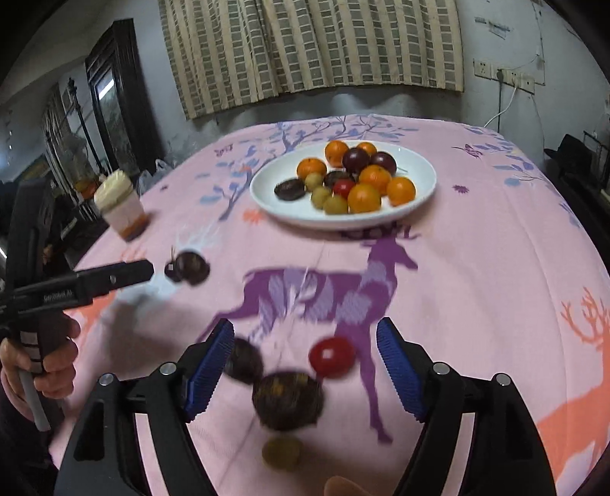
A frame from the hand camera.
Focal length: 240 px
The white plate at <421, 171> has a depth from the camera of 293 mm.
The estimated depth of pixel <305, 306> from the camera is 191 mm.
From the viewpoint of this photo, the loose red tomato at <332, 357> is 134 mm away.
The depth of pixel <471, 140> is 414 mm.
